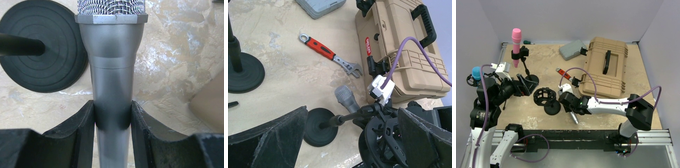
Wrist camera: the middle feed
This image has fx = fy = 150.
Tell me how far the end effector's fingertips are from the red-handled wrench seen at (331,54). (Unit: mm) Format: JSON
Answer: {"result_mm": 417}
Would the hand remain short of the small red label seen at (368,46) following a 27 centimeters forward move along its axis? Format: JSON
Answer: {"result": true}
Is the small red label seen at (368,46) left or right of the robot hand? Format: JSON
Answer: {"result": "right"}
